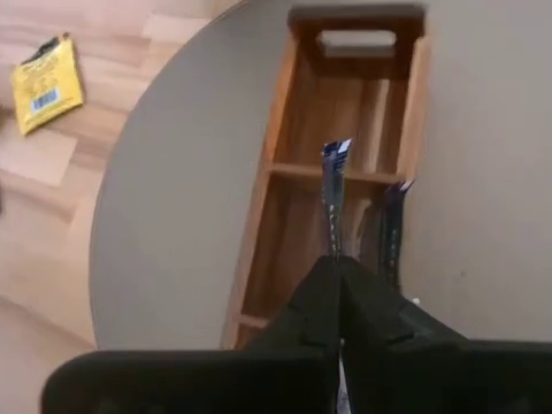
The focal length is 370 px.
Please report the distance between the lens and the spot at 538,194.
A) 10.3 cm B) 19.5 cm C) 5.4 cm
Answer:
B) 19.5 cm
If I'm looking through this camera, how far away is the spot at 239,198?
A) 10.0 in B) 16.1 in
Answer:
A) 10.0 in
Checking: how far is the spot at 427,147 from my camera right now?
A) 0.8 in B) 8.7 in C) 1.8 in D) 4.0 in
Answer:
B) 8.7 in
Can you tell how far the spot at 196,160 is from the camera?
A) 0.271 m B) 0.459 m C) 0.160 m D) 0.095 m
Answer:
A) 0.271 m
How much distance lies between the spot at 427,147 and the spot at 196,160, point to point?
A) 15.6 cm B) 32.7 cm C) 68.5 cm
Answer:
A) 15.6 cm
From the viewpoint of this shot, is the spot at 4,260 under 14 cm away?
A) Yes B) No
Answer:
B) No
